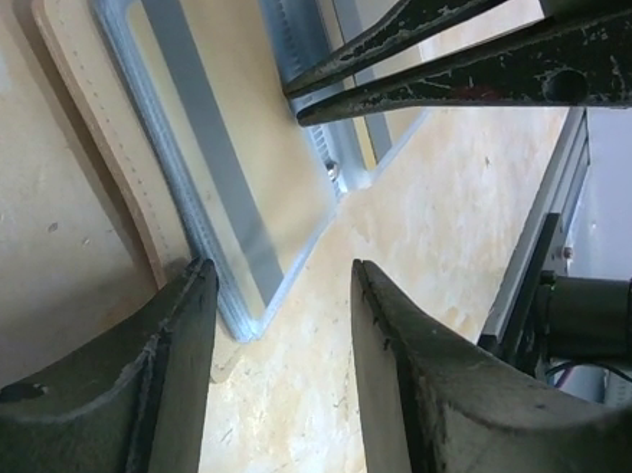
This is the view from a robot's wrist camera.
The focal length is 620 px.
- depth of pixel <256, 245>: 16.4 cm
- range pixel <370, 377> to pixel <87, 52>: 8.0 cm
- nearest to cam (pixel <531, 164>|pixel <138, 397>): pixel <138, 397>
